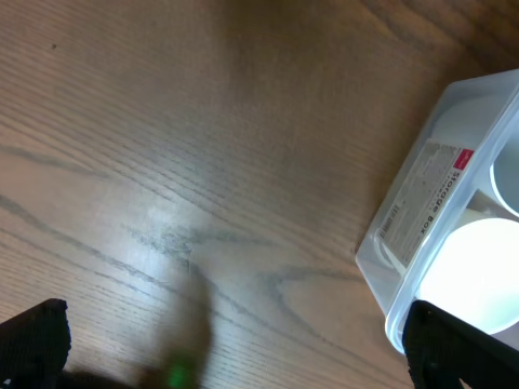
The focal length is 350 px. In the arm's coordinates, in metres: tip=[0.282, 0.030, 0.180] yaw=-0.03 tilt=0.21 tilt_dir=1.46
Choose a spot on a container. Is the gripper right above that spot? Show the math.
Container: at (484, 103)
Going straight down, the gripper lands at: (226, 177)
Gap right in the picture ≈ 0.151 m
Gap up in the picture ≈ 0.061 m
Picture right, in the arm's axes = (cos(yaw), sin(yaw)) = (cos(-0.03), sin(-0.03)) = (1.000, -0.030)
Picture up, in the arm's axes = (-sin(yaw), cos(yaw)) = (0.030, 1.000)
Move = gap right × picture right + gap up × picture up = 0.151 × (1.000, -0.030) + 0.061 × (0.030, 1.000) = (0.153, 0.056) m
Goal = tip + move = (0.282, 0.030) + (0.153, 0.056) = (0.435, 0.086) m
Distance to move = √(0.153² + 0.056²) = 0.163 m
Lined up (within 0.02 m)? 0.163 ≥ 0.02, so no
